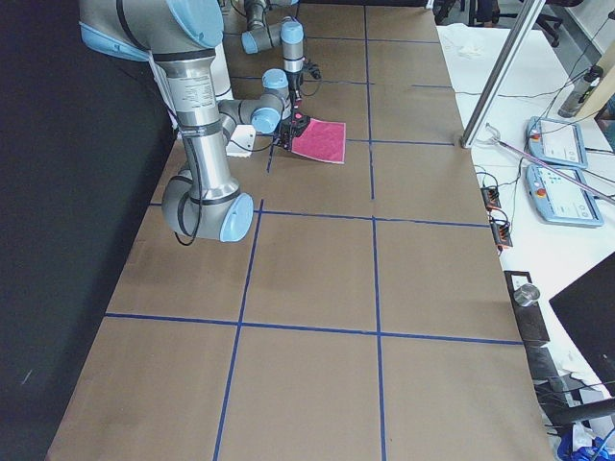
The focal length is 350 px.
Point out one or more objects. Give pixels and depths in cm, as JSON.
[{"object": "orange black connector box", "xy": [490, 195], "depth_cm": 137.8}, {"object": "black monitor", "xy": [584, 309], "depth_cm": 89.0}, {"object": "crumpled white tissue", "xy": [468, 51], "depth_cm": 203.8}, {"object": "reacher grabber stick", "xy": [496, 139], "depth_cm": 159.4}, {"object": "aluminium frame post", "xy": [525, 14], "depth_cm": 102.1}, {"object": "small metal cup", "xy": [526, 295], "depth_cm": 107.9}]
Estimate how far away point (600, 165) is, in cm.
152.8
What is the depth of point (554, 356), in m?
1.051
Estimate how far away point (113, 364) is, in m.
0.958
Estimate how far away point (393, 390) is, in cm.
91.9
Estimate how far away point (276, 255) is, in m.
1.152
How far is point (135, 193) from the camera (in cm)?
136.1
